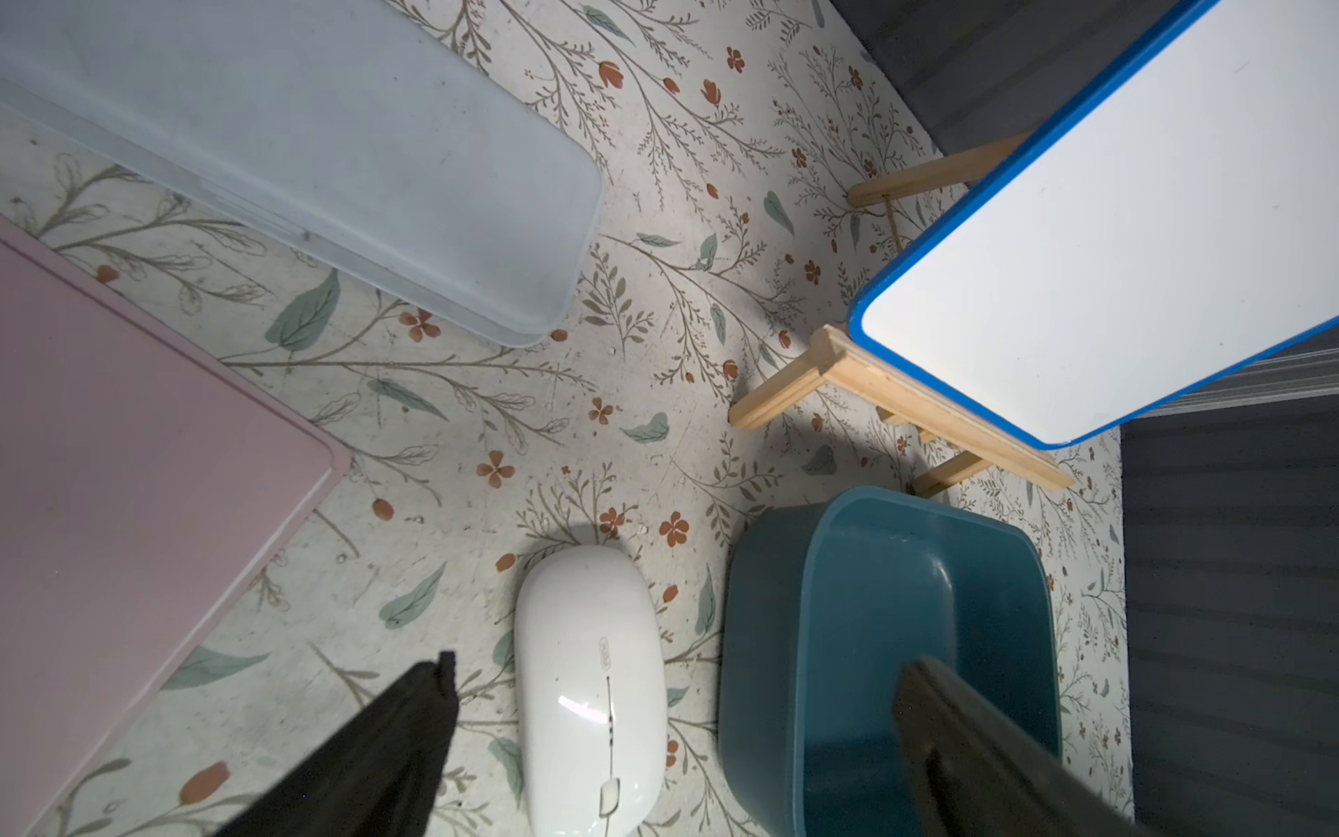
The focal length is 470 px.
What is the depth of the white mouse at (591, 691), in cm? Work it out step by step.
Physical size ≈ 5.7 cm
Edge pixels: (518, 697), (664, 687)
Size in pixels = √((664 − 518)² + (697 − 687)²) = 146 px
Distance = focal length × physical size / size in pixels = 470 × 5.7 / 146 = 18.3 cm
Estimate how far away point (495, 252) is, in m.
0.180
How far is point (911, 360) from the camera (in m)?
0.223
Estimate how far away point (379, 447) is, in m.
0.176
